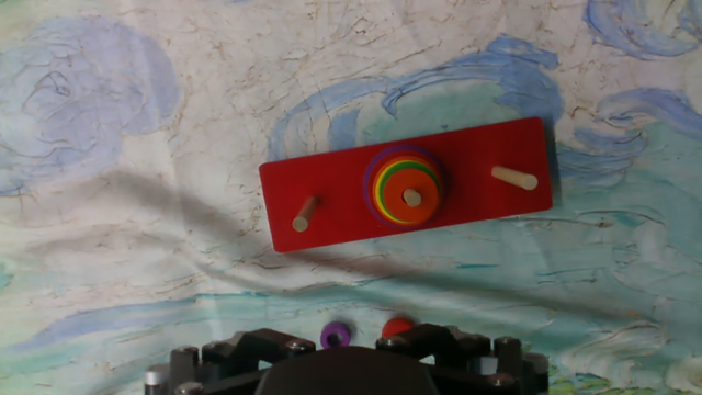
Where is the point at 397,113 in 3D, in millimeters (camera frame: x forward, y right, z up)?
(318, 28, 51)

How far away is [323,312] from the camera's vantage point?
33.2cm

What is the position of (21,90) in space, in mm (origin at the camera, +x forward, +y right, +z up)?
(317, -212, 65)

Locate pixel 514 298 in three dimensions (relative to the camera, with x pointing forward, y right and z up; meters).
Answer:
(0.330, 0.107, -0.070)

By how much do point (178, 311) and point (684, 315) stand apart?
0.336m

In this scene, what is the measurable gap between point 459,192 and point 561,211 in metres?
0.070

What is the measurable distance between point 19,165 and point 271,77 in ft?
0.569

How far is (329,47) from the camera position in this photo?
31.4 cm

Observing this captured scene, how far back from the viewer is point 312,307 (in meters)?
0.332

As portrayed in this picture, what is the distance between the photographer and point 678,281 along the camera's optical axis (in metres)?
0.326

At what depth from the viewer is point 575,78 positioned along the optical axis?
1.026ft

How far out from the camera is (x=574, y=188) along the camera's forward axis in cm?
32.1

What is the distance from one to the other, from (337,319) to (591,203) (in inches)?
7.20

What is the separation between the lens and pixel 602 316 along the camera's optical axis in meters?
0.329

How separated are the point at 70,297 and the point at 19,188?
0.259ft

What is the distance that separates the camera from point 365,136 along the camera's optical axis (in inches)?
12.61

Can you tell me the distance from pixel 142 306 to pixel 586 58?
329 mm

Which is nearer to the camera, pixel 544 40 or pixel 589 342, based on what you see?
pixel 544 40

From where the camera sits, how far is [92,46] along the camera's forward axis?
1.032ft
